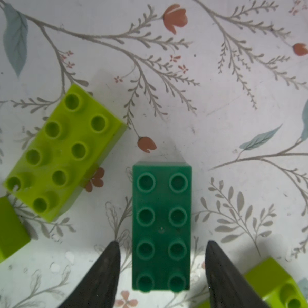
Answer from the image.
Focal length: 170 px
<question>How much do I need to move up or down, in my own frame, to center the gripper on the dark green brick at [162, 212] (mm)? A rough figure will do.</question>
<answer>up: 22</answer>
